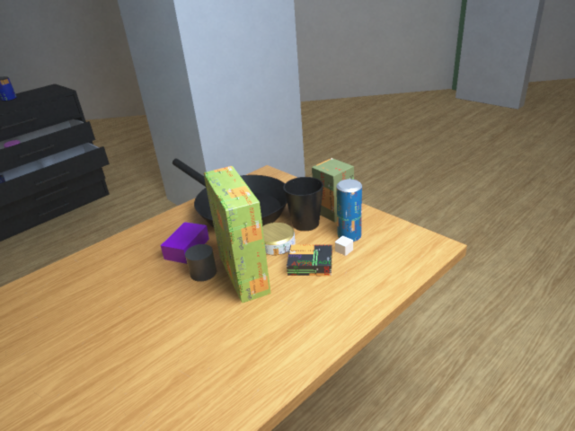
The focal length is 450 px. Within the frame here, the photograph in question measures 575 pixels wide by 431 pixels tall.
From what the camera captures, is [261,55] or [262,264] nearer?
[262,264]

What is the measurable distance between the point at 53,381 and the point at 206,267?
1.059 feet

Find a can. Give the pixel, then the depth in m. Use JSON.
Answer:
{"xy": [349, 209], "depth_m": 0.942}

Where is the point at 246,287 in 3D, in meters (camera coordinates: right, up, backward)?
(-0.076, -0.135, -0.837)

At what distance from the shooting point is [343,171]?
1.018m

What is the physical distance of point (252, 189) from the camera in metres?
1.215

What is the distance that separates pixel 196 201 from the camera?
111.8 centimetres

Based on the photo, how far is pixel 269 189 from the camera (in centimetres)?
119.5

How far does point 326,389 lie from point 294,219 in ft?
2.249

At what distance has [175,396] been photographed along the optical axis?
685 mm

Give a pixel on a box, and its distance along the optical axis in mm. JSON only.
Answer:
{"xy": [238, 233], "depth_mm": 773}

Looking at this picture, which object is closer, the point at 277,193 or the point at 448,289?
the point at 277,193

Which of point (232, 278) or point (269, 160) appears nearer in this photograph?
point (232, 278)

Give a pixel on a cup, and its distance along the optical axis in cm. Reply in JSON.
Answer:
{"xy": [304, 205], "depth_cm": 99.5}

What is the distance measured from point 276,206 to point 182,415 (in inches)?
23.43

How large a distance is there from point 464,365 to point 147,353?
1.109 meters

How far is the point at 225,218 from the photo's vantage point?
77.2cm

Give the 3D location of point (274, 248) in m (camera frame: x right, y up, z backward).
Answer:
(-0.028, -0.070, -0.958)

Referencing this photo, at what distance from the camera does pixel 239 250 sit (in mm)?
791

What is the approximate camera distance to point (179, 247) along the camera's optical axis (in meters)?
0.960
